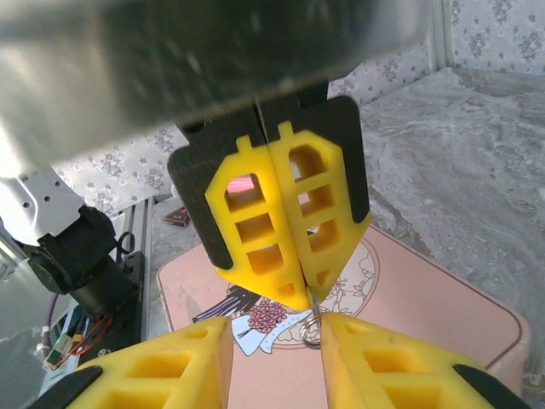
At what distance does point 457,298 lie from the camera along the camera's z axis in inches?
7.55

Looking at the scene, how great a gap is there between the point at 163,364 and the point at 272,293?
42 millimetres

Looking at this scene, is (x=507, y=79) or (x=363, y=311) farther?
(x=507, y=79)

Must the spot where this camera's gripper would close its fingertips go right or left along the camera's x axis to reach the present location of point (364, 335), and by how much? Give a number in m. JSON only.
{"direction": "right", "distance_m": 0.020}

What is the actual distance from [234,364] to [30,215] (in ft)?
0.84

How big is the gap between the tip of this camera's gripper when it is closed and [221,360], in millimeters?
20

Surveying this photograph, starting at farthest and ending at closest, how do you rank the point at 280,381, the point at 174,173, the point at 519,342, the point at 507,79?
1. the point at 507,79
2. the point at 280,381
3. the point at 519,342
4. the point at 174,173

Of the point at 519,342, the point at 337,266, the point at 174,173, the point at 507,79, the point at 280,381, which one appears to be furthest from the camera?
the point at 507,79

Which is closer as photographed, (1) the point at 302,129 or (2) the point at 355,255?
(1) the point at 302,129

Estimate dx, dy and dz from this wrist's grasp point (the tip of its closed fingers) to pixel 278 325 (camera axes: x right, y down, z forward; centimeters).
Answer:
(0.2, 4.5, 12.9)

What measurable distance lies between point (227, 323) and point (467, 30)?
82.9cm

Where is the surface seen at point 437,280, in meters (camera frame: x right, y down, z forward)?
(0.102, 0.047, 0.206)

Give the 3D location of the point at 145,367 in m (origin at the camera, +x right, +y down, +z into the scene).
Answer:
(-0.027, 0.035, 0.070)

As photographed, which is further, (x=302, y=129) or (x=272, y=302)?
(x=272, y=302)

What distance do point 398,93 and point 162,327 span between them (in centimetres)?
63.6

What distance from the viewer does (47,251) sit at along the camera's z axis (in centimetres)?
33.5

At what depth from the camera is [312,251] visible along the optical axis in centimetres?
10.3

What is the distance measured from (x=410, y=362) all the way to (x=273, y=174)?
5.4 cm

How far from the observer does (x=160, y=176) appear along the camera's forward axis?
703 millimetres

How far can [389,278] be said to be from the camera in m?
0.22

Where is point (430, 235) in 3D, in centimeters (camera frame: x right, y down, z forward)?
(16.7, 3.3, 35.3)

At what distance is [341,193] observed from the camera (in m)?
0.10

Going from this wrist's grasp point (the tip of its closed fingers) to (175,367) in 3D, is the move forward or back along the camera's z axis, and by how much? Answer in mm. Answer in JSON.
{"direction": "back", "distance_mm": 20}

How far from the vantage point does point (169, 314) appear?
0.27 metres

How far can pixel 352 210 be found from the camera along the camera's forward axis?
100mm

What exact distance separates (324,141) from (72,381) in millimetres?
76

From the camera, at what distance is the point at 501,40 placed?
0.63 metres
